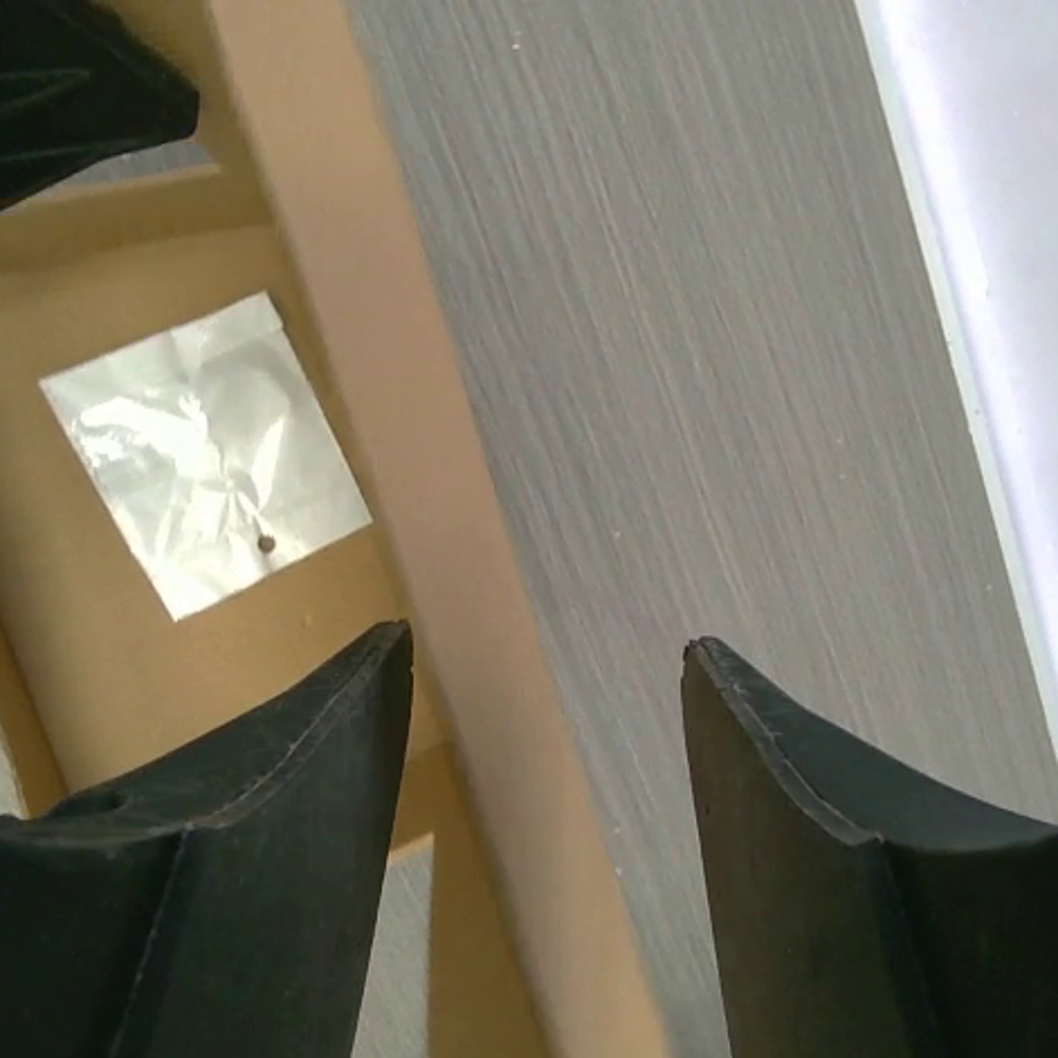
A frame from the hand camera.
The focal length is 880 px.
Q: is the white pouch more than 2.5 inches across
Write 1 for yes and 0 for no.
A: 1
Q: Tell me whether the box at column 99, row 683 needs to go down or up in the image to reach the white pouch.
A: up
